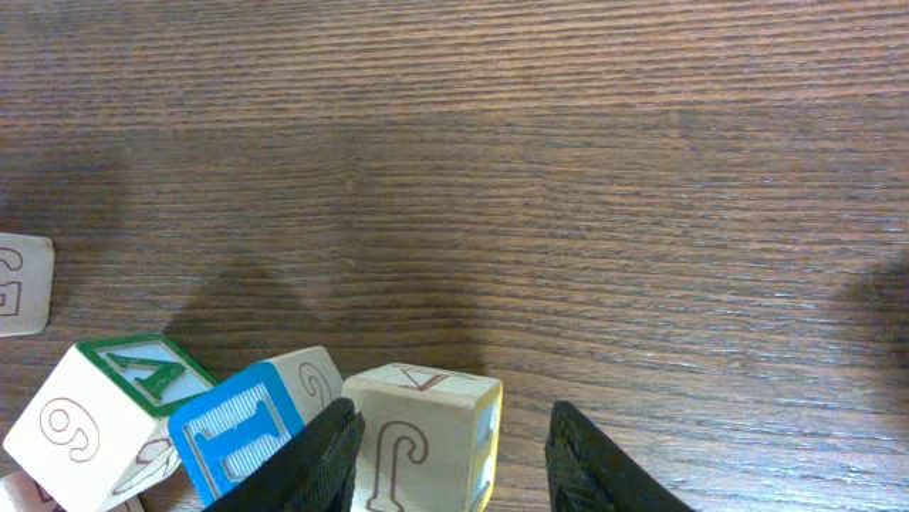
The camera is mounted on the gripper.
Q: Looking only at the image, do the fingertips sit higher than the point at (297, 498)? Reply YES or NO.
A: YES
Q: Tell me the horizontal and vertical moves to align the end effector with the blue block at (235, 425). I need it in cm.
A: Left: 4.8 centimetres, then down: 0.6 centimetres
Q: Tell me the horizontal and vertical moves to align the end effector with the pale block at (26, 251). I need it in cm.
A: Left: 12.8 centimetres, then up: 1.5 centimetres
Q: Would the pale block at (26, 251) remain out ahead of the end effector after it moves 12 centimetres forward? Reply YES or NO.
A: NO
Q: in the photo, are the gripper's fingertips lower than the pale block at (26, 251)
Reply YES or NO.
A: YES
